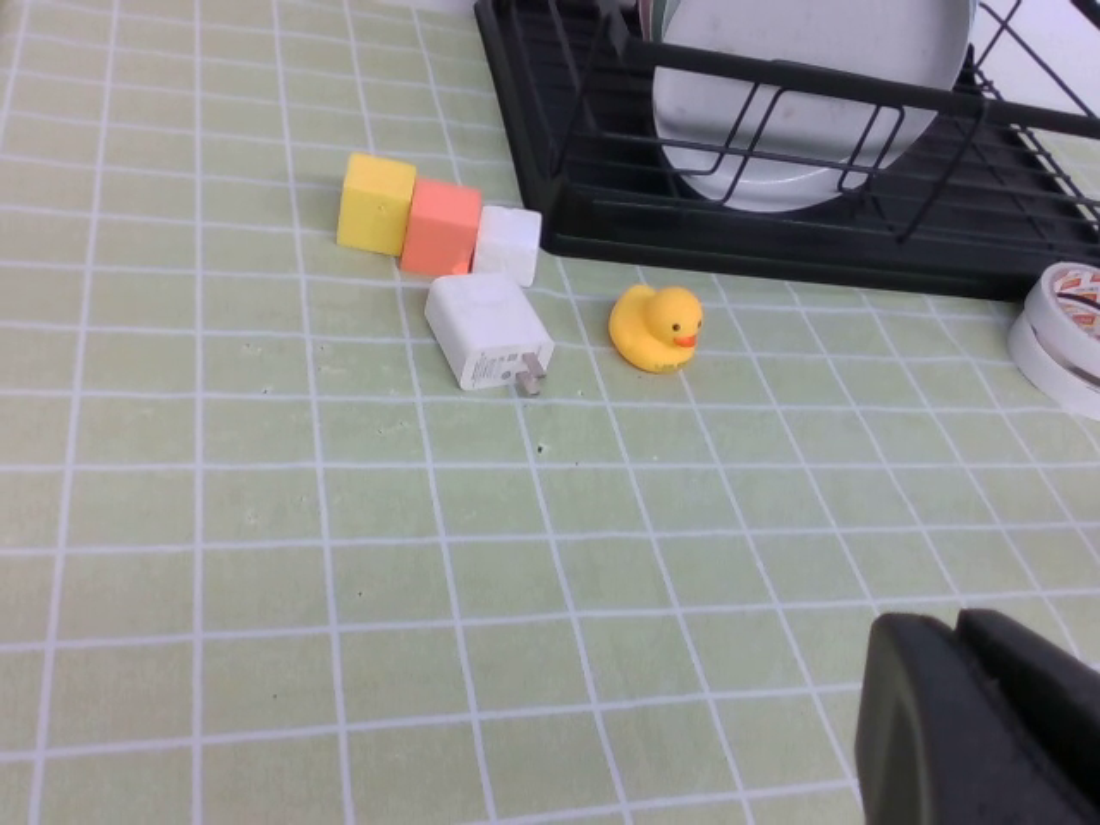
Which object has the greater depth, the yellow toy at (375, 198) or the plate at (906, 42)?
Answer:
The plate.
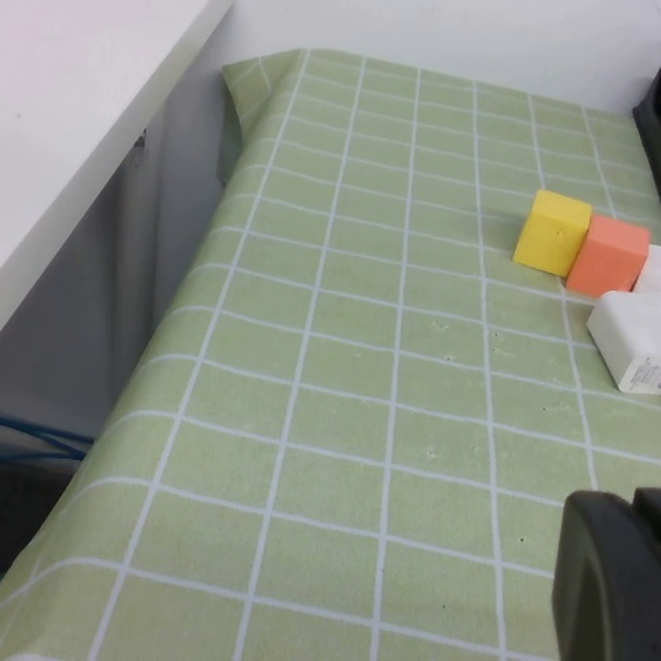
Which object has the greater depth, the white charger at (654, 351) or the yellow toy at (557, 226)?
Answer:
The yellow toy.
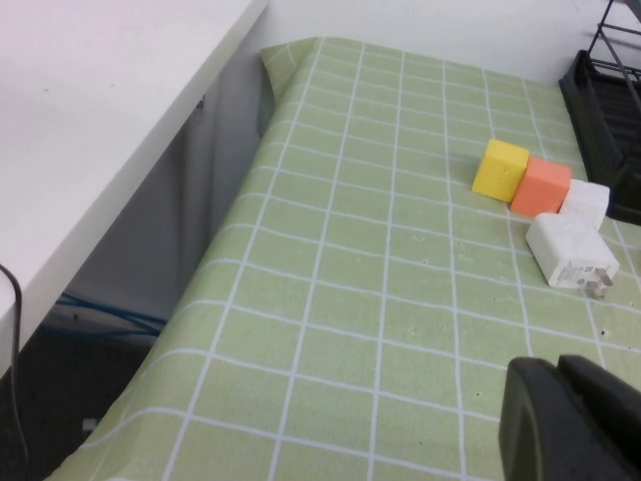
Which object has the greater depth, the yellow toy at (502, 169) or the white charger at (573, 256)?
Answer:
The yellow toy.
